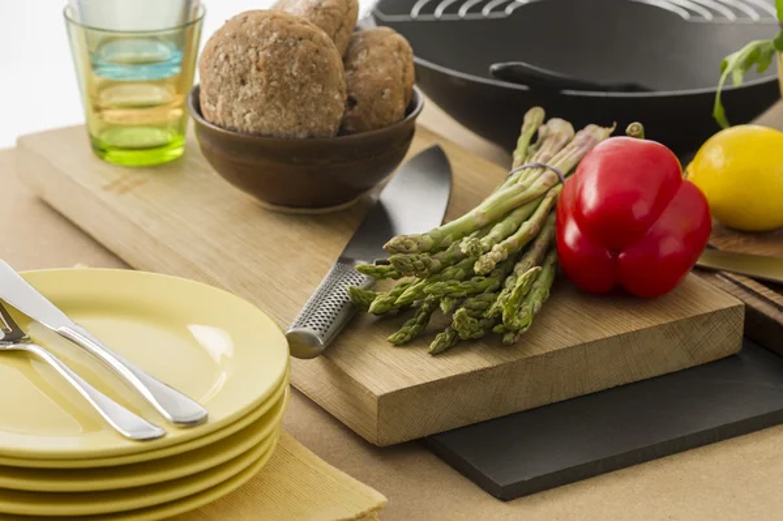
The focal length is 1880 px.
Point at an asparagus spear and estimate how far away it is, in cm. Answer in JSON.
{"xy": [503, 199], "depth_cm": 107.1}
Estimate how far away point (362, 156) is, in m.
1.126
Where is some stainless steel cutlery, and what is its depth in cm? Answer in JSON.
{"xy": [368, 244], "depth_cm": 109.1}
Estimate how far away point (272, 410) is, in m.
0.893
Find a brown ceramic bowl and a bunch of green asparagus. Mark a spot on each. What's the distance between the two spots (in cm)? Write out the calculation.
Brown ceramic bowl: at (306, 161), depth ≈ 111.7 cm
Bunch of green asparagus: at (487, 248), depth ≈ 102.8 cm
Difference in the image plane ≈ 11.6 cm
Depth difference = 111.7 − 102.8 = 8.9 cm
Straight-line distance = √(difference in the image plane² + depth difference²) = √(11.6² + 8.9²) = 14.6 cm
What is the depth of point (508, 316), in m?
0.985
